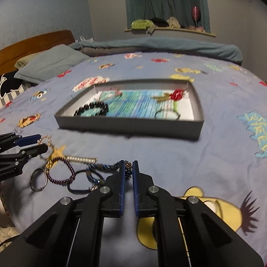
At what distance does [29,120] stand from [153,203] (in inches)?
17.57

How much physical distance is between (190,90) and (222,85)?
0.20 meters

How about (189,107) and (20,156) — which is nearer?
(20,156)

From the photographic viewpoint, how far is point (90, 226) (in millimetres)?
43

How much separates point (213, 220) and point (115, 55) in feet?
4.00

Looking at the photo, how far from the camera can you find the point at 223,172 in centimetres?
12.8

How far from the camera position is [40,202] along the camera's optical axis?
13.5 cm

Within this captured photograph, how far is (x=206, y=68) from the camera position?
1.688 feet

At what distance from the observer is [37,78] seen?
0.65 metres

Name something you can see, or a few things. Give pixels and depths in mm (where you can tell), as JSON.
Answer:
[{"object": "blue beaded bracelet", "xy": [109, 166]}, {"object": "grey cardboard tray", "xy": [129, 128], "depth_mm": 201}]

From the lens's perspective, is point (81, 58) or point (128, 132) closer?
point (128, 132)

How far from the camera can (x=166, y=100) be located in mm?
285

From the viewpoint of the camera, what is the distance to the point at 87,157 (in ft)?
0.60

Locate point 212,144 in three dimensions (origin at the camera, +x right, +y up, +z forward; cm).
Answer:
(12.2, -1.7, 16.6)

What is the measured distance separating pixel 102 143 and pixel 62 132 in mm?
108

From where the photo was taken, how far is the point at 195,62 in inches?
24.95

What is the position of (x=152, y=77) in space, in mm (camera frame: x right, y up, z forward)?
(72, 209, 433)

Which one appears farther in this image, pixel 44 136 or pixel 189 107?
pixel 189 107
